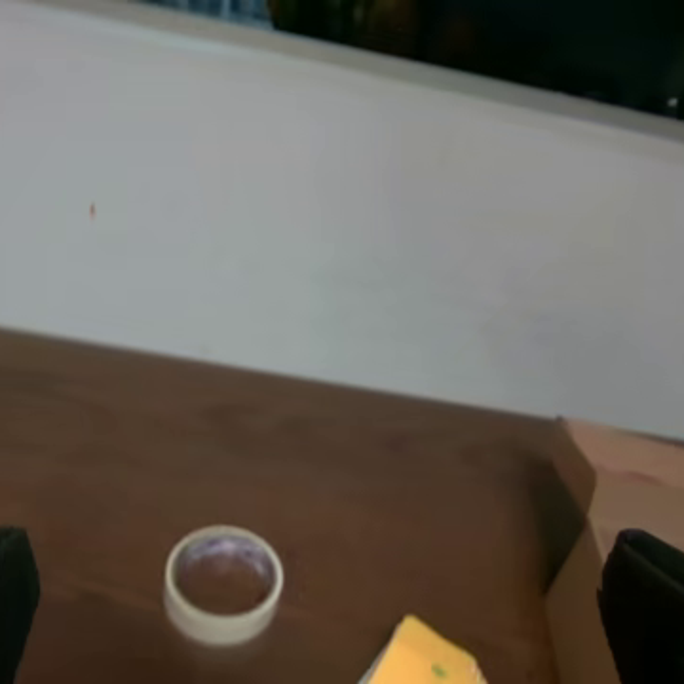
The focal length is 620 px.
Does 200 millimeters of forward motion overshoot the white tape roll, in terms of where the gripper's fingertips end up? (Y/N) N.
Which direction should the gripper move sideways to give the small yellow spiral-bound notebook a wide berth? Left.
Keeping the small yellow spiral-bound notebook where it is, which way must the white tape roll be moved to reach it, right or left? Right.
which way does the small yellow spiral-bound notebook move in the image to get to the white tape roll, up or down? Up.
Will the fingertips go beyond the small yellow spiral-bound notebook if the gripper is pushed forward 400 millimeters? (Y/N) Y.
